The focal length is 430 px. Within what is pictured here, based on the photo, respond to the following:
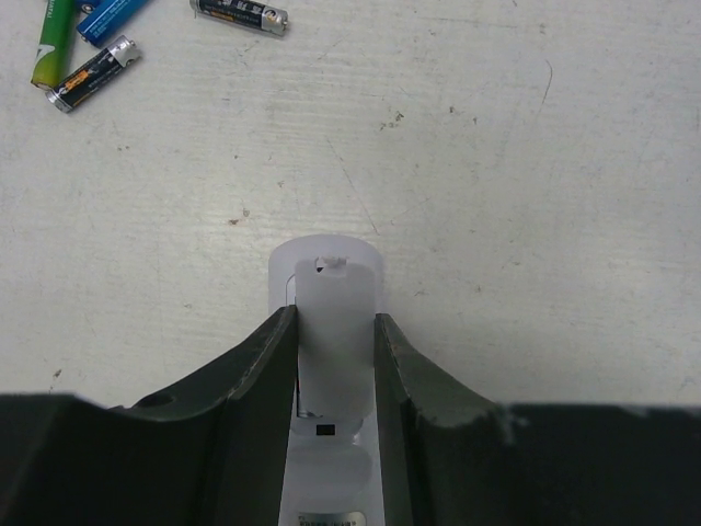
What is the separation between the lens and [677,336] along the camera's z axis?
0.597ft

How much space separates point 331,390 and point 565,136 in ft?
0.486

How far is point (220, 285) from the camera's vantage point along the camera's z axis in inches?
7.21

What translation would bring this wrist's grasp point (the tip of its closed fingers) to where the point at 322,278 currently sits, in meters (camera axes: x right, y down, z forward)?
(-0.003, -0.014, -0.011)

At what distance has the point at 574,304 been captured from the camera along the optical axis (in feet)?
0.600

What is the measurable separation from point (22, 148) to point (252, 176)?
0.103m

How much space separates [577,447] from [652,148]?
0.206m

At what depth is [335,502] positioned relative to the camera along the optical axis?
15.4 cm

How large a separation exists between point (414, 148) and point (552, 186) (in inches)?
2.46

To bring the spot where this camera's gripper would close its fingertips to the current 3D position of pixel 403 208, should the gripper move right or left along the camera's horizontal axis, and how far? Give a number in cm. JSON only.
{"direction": "right", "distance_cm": 2.9}

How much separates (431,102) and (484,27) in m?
0.043

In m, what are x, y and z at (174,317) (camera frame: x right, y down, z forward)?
(-0.074, 0.021, 0.182)

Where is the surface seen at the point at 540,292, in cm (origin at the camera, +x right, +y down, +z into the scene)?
(8.2, 1.0, 18.3)

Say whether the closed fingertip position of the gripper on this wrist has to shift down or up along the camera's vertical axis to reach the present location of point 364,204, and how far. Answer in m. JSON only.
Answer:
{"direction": "up", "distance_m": 0.044}

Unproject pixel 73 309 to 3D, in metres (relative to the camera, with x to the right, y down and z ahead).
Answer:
(-0.117, 0.018, 0.182)

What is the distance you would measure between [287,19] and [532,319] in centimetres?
16.7

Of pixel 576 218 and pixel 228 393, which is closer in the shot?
pixel 228 393

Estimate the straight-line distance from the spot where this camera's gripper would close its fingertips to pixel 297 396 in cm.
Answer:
3.3

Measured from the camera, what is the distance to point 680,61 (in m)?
0.191

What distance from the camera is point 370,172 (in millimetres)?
187

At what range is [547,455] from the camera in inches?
1.24

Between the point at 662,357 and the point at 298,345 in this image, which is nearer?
the point at 298,345

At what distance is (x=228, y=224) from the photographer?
185 mm

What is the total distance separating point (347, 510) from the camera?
15.4cm

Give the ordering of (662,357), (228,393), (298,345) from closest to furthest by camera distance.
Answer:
(228,393)
(298,345)
(662,357)

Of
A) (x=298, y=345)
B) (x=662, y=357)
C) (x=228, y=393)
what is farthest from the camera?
(x=662, y=357)

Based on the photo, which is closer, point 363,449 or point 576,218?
point 363,449
